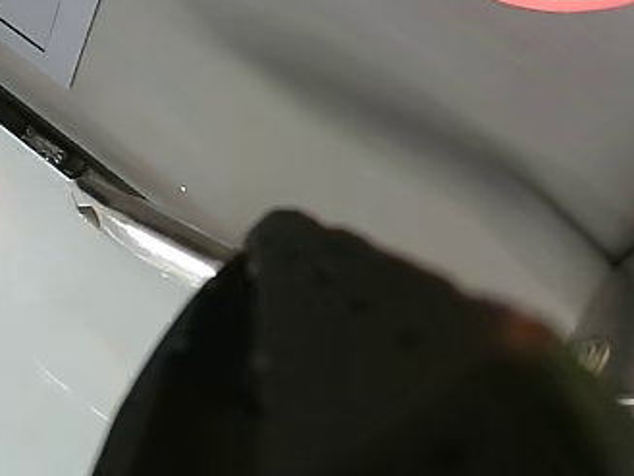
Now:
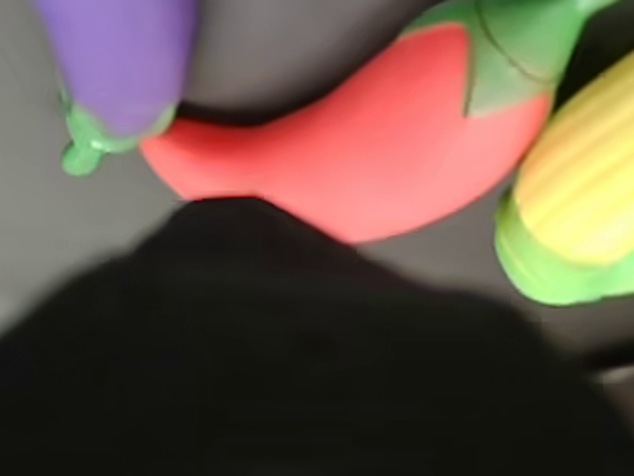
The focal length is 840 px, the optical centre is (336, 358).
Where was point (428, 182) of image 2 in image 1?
out of view
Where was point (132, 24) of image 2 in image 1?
out of view
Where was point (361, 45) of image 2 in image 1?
out of view
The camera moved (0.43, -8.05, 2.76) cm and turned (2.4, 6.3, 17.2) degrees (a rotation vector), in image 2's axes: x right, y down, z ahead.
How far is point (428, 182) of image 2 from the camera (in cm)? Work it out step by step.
In image 1: out of view, so can't triangulate
Depth by eye ~ 18.3 cm
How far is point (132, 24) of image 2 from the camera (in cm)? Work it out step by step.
In image 1: out of view, so can't triangulate
Depth by eye ~ 16.3 cm
